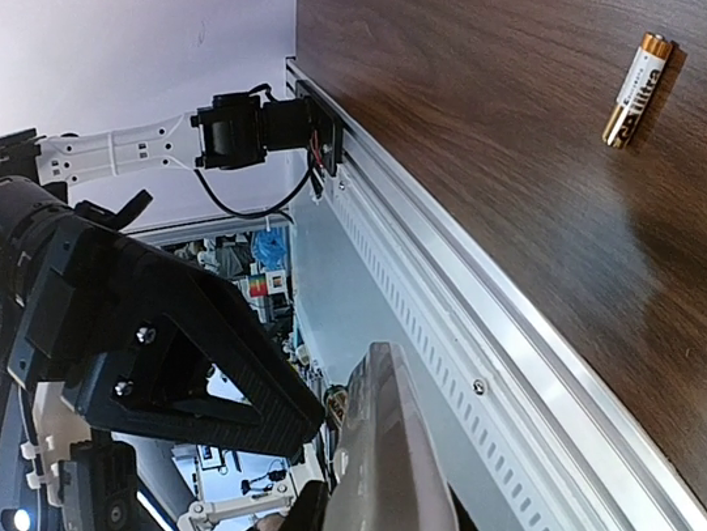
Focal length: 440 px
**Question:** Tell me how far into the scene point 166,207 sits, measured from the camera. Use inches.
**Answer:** About 29.3 inches

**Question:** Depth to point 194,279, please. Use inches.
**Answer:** About 6.0 inches

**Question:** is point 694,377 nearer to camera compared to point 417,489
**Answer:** No

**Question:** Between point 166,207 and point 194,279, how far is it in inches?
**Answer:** About 26.1 inches

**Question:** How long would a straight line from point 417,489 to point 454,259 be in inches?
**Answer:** About 8.6 inches

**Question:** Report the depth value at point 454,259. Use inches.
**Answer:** About 10.8 inches

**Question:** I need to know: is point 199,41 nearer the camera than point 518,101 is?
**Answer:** No

